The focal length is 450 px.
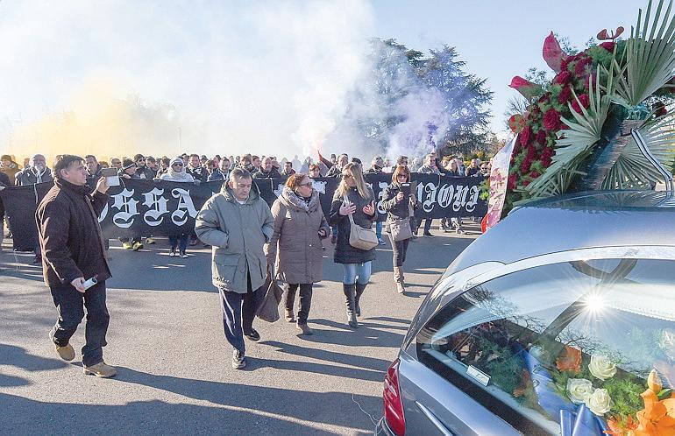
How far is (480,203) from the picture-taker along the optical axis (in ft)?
39.5

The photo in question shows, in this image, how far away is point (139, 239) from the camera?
31.2 feet

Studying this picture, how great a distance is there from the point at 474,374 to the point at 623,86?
5.37 feet

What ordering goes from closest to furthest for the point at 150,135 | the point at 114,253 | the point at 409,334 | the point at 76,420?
the point at 409,334 < the point at 76,420 < the point at 114,253 < the point at 150,135

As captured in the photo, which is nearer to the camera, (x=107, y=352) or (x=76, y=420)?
(x=76, y=420)

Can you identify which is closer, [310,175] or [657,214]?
[657,214]

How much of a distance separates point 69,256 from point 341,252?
8.88ft

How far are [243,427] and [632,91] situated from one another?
3.23 metres

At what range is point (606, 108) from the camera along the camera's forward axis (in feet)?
7.48

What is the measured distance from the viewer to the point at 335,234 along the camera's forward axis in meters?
10.3

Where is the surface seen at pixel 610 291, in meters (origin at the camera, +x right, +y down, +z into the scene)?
(0.86, 0.23, 1.43)

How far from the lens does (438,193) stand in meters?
11.3

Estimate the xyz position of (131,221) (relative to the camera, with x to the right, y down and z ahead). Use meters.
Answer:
(-3.92, 0.07, 8.58)

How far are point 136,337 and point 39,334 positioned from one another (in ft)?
3.48

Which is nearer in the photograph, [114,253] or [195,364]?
[195,364]

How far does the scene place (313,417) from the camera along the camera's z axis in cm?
346

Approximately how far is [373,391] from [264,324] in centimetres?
193

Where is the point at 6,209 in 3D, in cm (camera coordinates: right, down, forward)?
(-575, -14, 786)

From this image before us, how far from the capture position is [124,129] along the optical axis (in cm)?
5062

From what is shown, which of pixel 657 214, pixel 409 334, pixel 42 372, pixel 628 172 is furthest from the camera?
pixel 42 372

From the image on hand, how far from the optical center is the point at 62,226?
3.66m

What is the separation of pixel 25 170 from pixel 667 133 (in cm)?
1102

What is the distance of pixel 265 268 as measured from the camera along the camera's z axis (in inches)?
176
